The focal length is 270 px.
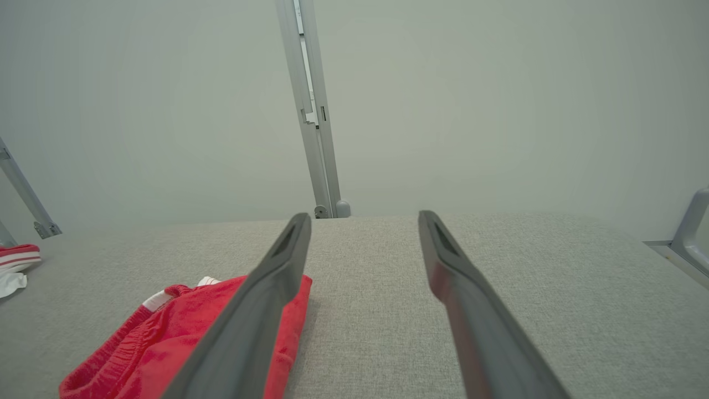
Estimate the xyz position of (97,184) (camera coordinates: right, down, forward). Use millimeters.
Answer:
(-791, -46, 820)

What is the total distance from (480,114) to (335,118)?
34.2cm

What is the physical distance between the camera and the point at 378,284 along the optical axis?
0.960 feet

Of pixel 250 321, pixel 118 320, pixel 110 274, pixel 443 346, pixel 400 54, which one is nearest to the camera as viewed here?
pixel 250 321

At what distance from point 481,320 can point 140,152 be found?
94.8 centimetres

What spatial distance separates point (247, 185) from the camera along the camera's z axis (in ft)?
2.53

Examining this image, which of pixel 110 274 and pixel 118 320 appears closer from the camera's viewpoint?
pixel 118 320

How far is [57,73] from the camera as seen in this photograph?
2.208 feet

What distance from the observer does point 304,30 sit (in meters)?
0.59

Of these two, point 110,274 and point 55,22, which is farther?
point 55,22

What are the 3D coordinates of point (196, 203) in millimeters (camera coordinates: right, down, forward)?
(-469, 11, 815)

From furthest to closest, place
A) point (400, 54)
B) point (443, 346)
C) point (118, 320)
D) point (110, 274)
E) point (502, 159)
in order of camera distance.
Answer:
point (502, 159) → point (400, 54) → point (110, 274) → point (118, 320) → point (443, 346)

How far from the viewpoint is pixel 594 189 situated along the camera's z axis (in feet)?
2.21

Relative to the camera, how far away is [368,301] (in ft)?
0.90

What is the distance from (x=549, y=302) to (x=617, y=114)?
607 millimetres

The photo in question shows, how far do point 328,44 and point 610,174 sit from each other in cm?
74.7

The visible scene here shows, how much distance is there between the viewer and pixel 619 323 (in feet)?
0.74

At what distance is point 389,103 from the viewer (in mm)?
643

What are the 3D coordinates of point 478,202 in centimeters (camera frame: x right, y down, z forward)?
(33.5, 0.8, 72.7)

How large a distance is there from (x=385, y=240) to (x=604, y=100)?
62.0 centimetres

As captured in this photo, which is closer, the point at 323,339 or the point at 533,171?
the point at 323,339

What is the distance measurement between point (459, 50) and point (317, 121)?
0.36 meters

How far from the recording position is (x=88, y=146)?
763 mm
